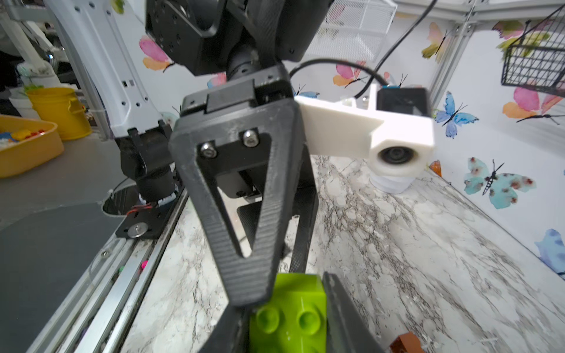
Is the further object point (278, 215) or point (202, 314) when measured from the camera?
point (202, 314)

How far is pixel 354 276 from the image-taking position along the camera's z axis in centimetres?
32.4

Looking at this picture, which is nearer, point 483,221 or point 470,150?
point 483,221

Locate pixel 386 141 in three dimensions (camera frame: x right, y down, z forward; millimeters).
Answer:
(53, -16, 102)

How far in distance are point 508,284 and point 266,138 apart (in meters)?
0.498

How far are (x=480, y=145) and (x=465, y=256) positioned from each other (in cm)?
32.4

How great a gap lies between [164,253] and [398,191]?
53.1 centimetres

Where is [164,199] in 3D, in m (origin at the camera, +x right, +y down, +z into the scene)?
(-0.241, 0.045, 0.397)

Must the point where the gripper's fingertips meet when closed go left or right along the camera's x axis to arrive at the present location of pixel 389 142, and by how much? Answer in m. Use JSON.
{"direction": "right", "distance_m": 0.054}

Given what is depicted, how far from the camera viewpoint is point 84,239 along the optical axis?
0.336 metres

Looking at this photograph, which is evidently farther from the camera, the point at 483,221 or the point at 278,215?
the point at 483,221

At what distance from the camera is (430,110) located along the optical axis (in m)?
0.104

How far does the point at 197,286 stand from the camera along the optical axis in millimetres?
292

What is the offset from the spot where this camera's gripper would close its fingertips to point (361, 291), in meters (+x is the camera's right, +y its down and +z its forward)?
(0.119, 0.116, 0.211)

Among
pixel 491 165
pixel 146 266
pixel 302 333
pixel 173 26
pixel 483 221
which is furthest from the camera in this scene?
pixel 491 165

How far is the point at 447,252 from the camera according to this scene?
0.377 m

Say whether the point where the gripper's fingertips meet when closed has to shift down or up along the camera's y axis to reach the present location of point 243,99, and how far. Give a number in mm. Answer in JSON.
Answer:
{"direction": "up", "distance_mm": 83}

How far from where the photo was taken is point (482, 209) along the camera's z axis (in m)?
0.520

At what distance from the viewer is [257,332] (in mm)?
66

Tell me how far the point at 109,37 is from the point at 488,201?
832mm

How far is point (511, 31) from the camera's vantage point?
465 millimetres

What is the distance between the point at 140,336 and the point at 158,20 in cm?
31.7

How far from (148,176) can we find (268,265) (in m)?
0.376

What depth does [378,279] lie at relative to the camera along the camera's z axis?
1.061 feet

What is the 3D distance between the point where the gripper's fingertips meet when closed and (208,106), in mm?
90

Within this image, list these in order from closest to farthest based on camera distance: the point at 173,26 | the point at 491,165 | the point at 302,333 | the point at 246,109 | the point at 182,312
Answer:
the point at 302,333
the point at 246,109
the point at 173,26
the point at 182,312
the point at 491,165

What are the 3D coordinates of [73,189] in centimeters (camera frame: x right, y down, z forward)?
(-46.6, 2.9, 43.6)
